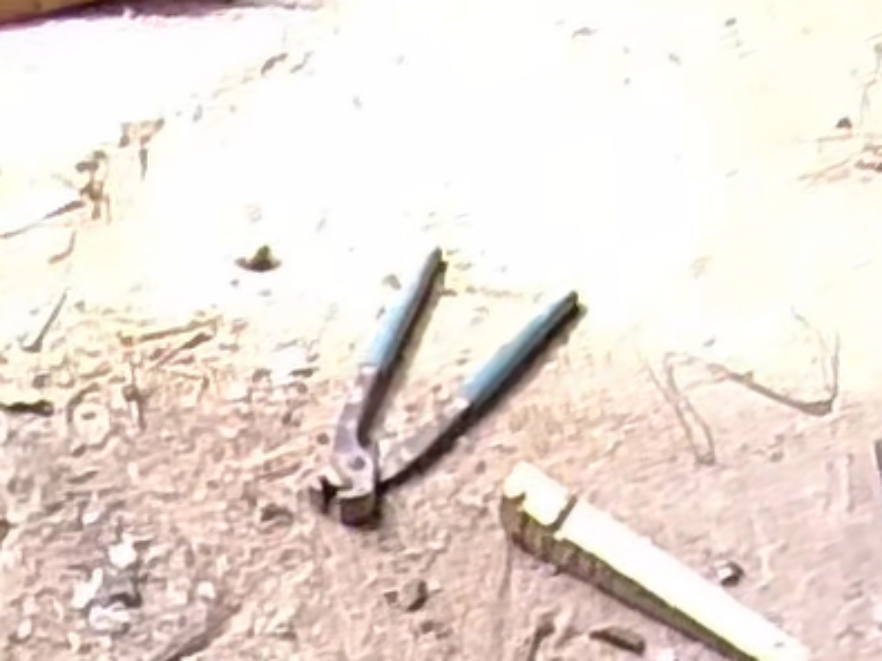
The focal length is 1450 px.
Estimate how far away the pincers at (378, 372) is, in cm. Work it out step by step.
Edge pixels: (571, 290), (355, 527)
Physical size: about 18.8 cm
Size in the image = sqrt((571 - 355)^2 + (527 - 290)^2) = 321 px
Depth = focal length * physical size / size in the image = 1450 * 18.8 / 321 = 84.9 cm
